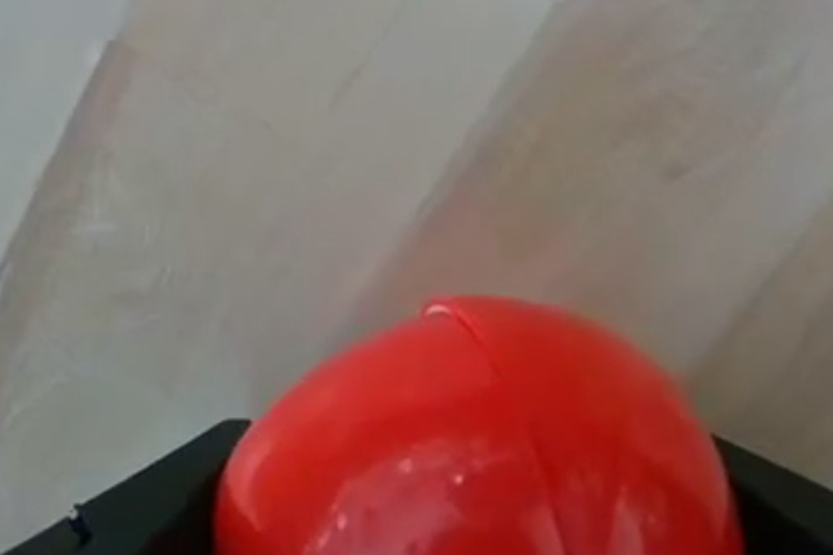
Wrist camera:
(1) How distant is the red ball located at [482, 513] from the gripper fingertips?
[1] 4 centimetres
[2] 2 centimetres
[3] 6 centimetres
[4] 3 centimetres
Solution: [1] 4 centimetres
